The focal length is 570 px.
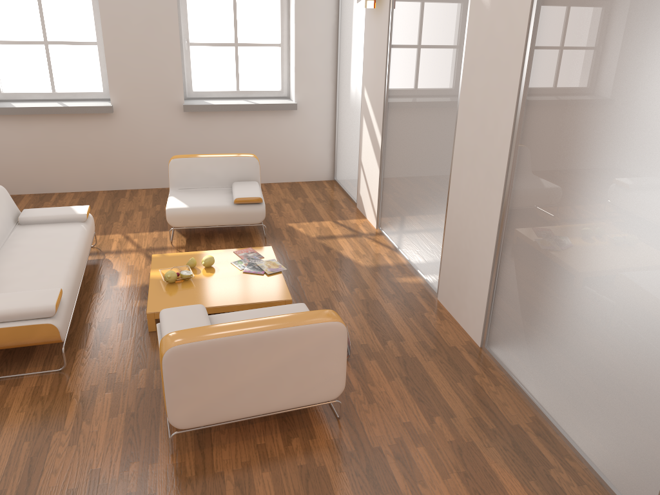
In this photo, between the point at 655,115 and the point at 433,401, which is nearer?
the point at 655,115

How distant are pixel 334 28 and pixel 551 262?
4687 millimetres

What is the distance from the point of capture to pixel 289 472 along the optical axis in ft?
9.09

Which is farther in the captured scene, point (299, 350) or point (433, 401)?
point (433, 401)

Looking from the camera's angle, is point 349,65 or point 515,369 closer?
point 515,369

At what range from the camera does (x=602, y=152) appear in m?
2.60

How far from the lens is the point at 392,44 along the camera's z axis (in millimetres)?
5066

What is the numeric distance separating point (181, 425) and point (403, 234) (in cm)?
293

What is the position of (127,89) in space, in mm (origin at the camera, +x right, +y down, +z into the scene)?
(-2279, -1784, 6446)

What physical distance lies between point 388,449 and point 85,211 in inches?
133

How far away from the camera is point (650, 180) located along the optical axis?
2345mm

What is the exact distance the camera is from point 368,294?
451 centimetres

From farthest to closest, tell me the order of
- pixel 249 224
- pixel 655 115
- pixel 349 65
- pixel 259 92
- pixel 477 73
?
1. pixel 259 92
2. pixel 349 65
3. pixel 249 224
4. pixel 477 73
5. pixel 655 115

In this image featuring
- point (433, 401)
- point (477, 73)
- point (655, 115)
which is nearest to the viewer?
point (655, 115)

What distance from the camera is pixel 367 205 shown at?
6.09 m

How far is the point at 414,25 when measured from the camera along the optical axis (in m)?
4.57

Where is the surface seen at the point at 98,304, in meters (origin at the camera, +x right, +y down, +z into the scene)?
(-1.72, 0.42, 4.26)

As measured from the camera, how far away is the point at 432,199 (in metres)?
4.47

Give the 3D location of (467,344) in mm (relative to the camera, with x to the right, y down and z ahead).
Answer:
(933, 658, 3874)

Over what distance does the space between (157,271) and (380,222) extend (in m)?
2.31

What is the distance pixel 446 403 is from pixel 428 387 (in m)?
0.17

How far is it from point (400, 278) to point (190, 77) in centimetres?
383

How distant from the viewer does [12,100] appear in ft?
21.4
